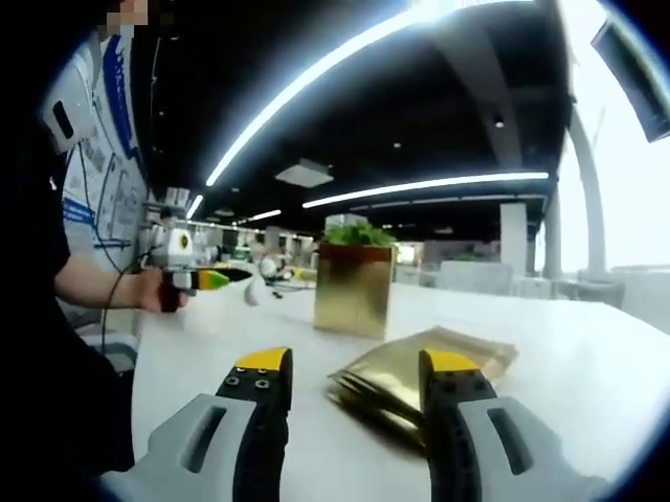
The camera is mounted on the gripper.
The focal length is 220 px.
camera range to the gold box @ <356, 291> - 34.6 cm
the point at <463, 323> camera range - 44.3 cm
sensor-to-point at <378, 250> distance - 34.6 cm
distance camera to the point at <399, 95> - 219.4 cm
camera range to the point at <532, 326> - 36.6 cm
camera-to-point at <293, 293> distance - 69.4 cm
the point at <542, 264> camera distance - 393.7 cm
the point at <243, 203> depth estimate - 535.5 cm
